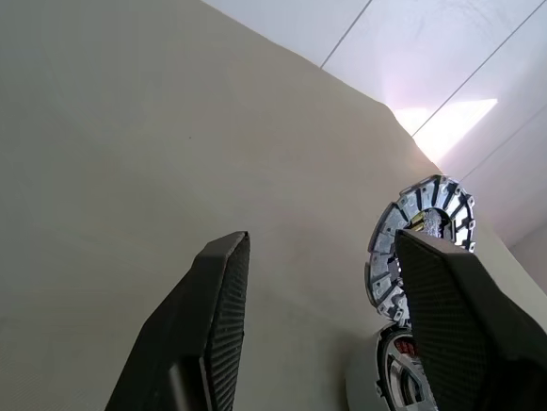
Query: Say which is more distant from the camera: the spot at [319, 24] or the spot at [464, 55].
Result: The farther one is the spot at [464, 55].
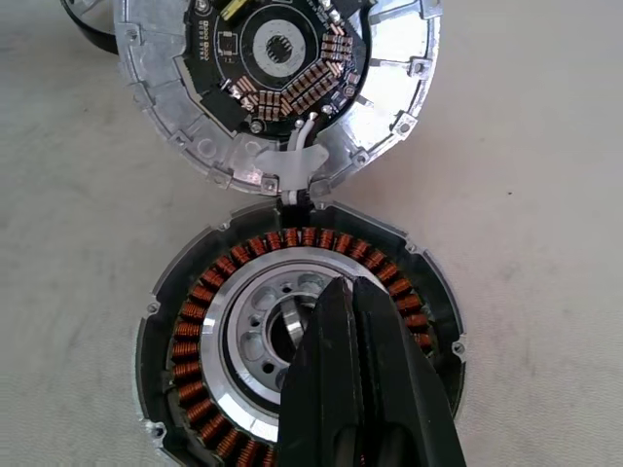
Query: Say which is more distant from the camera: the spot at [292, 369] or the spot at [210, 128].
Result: The farther one is the spot at [210, 128].
